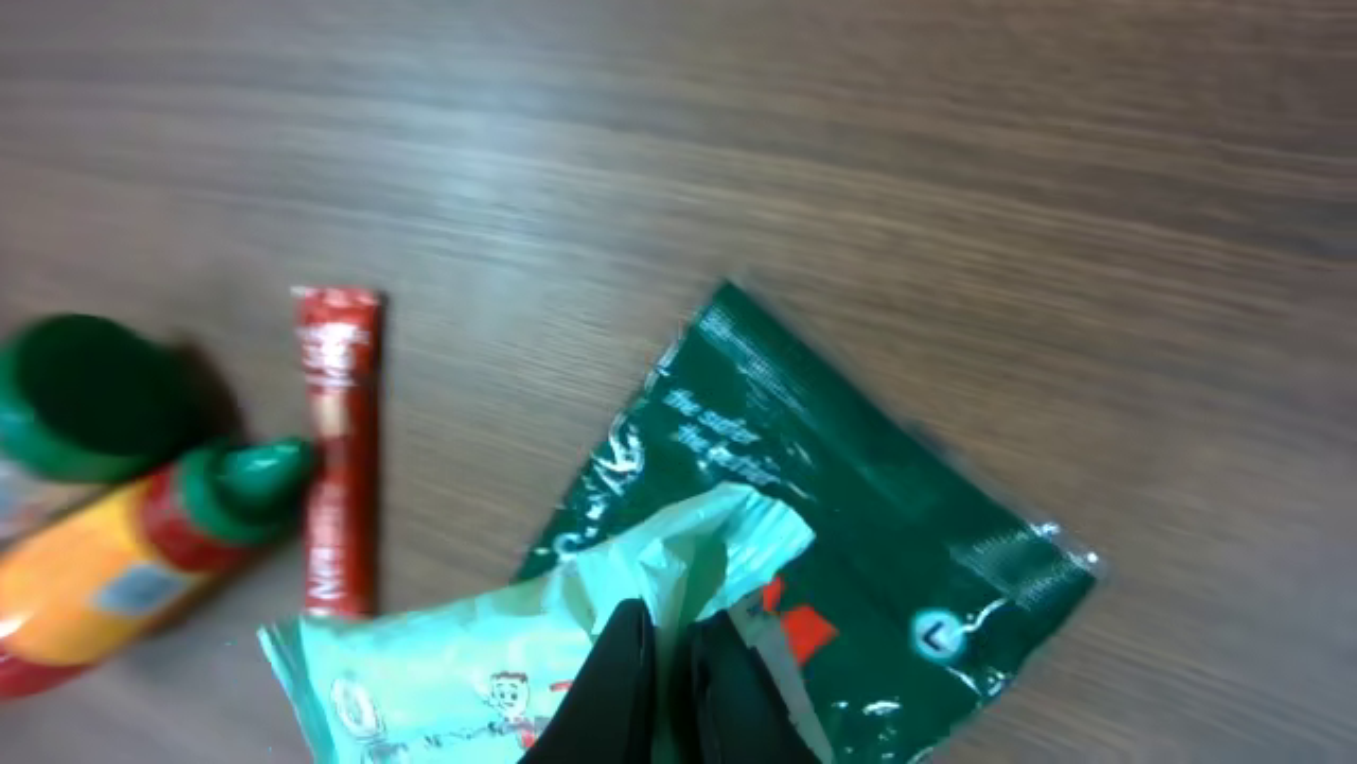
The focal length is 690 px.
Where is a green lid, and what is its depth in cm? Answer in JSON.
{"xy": [96, 393], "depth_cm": 26.3}
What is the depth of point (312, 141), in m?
0.272
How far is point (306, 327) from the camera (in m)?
0.266
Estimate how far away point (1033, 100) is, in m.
0.192
